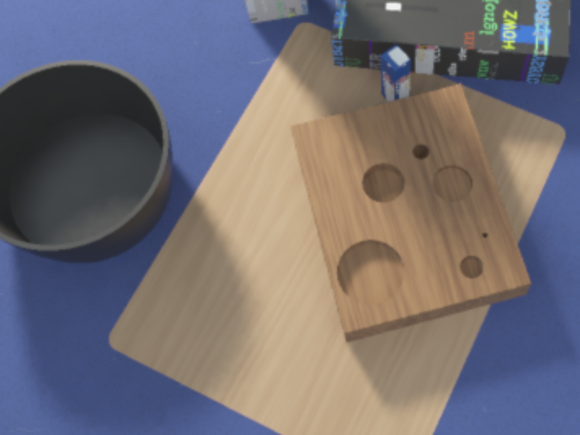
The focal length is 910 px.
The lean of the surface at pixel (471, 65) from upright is 0 degrees.
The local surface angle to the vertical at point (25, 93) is 7 degrees.
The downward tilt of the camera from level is 68 degrees.
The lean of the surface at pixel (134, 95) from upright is 9 degrees.
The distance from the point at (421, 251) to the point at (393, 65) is 6 inches.
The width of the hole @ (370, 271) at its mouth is 2 inches.
